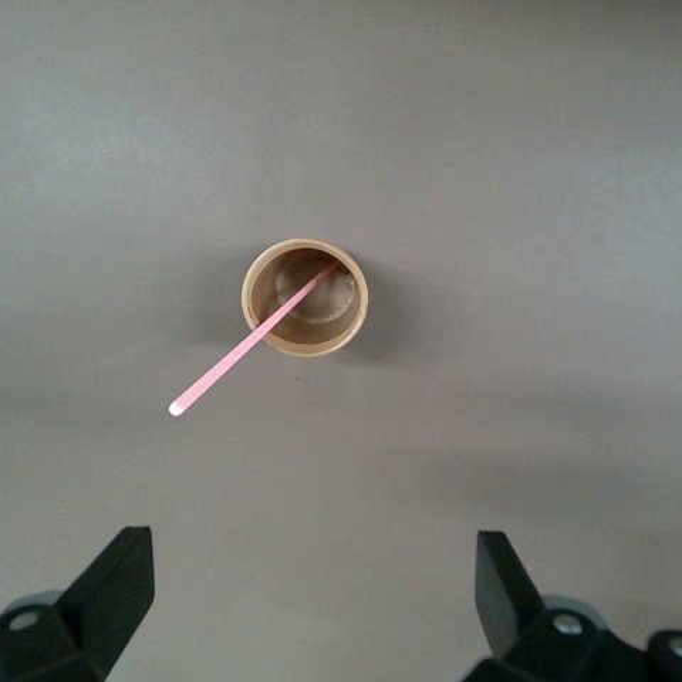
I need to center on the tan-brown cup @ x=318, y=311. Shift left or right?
Left.
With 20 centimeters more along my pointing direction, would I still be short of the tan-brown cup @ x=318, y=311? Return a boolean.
True
